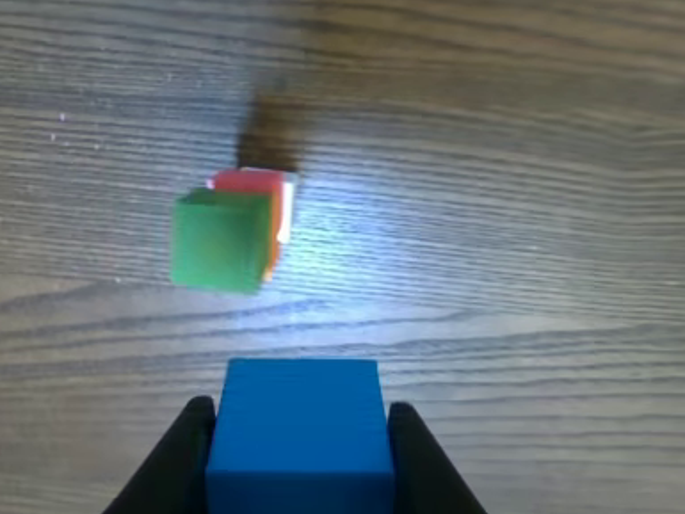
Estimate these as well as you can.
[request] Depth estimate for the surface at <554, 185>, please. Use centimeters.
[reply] Estimated at 26.6 cm.
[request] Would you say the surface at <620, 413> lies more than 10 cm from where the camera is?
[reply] Yes.
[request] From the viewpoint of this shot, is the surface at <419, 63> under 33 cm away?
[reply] Yes.
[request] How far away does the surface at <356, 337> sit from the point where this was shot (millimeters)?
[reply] It's 288 mm away.
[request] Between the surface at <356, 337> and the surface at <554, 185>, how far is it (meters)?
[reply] Best guess: 0.115 m.
